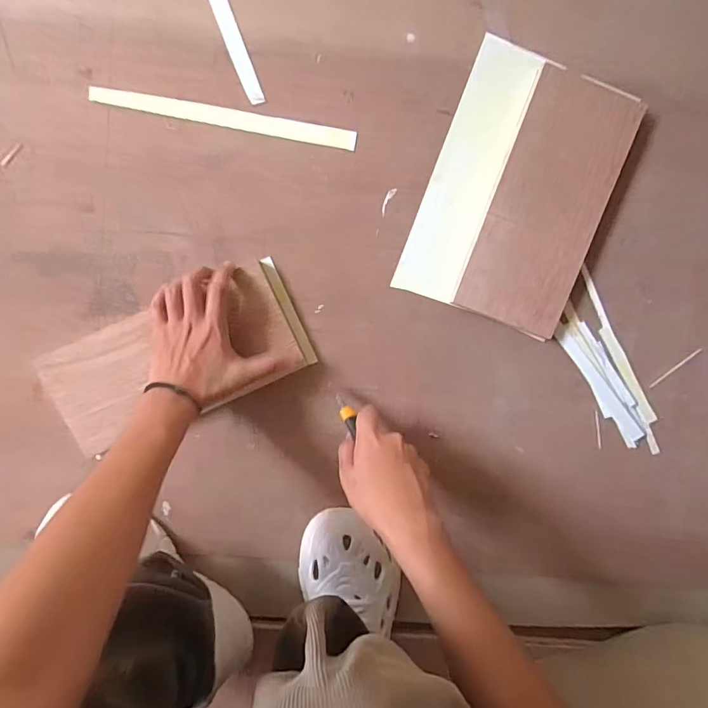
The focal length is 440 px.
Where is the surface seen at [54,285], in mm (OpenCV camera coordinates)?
(-320, -74, 472)

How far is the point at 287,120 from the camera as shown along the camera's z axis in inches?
18.35

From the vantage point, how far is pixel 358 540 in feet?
1.596

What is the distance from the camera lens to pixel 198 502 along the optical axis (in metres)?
0.516

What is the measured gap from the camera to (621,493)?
0.542 meters

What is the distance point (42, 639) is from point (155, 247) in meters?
0.367

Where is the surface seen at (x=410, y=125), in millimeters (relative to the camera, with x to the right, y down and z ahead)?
(61, -246, 475)

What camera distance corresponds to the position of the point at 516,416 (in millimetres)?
523

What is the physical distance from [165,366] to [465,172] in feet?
1.215

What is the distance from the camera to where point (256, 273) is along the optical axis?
18.43 inches

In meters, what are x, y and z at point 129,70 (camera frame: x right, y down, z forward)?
(-0.231, -0.291, 0.453)

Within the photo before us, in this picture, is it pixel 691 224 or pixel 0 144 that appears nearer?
pixel 0 144

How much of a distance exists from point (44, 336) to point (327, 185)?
0.349 metres

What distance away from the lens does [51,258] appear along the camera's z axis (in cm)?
46.9

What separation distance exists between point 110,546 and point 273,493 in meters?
0.256

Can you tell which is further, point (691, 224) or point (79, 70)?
point (691, 224)

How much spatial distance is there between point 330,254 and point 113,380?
0.275 metres

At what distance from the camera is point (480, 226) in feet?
1.552

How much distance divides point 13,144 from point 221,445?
1.247 feet

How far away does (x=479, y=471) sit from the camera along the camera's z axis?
0.528m
